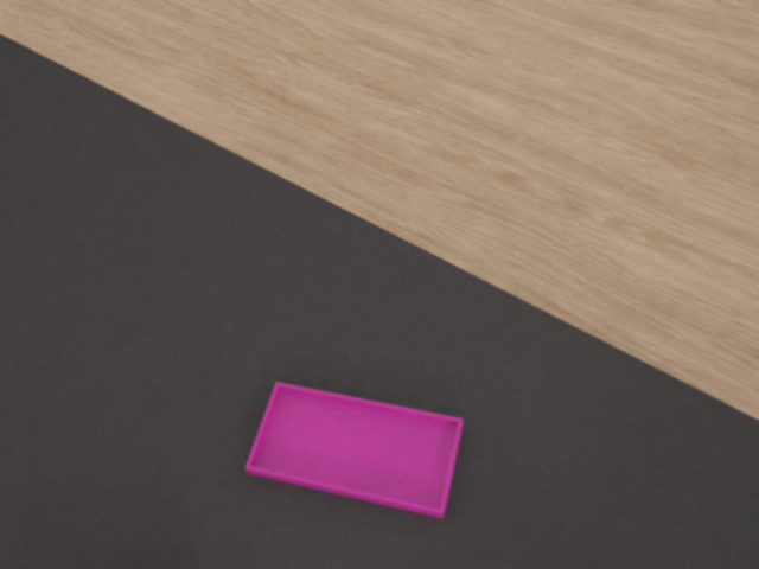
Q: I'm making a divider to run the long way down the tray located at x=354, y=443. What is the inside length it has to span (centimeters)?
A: 16.2
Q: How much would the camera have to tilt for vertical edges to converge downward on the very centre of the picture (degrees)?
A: 33
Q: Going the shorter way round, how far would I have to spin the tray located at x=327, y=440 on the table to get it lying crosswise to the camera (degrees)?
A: 15
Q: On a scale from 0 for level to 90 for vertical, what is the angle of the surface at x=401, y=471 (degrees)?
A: 0
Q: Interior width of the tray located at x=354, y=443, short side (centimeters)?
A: 7.4
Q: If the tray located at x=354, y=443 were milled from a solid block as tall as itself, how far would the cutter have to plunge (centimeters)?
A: 0.9
